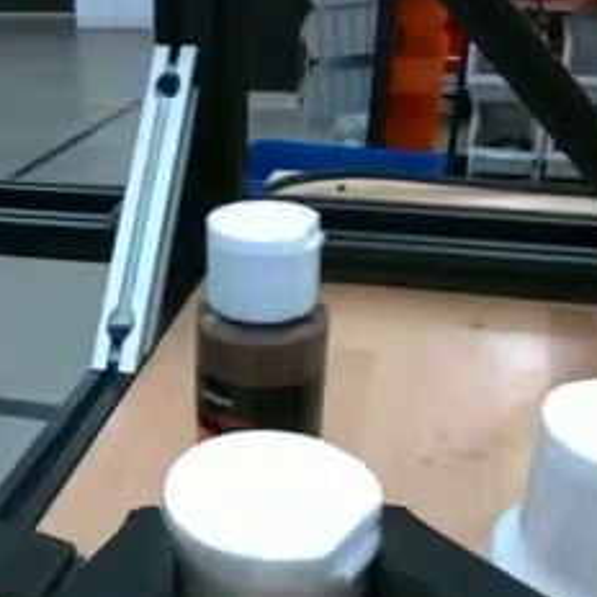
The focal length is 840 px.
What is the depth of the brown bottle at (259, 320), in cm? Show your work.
Real span: about 3.1 cm
Opposite edges: (199, 320), (328, 320)
Span in pixels = 328 - 199 = 129 px
Depth = focal length * real span / span in pixels = 840 * 3.1 / 129 = 20.2 cm
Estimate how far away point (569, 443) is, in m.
0.114
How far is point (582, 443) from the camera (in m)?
0.114
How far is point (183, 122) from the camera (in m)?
0.366
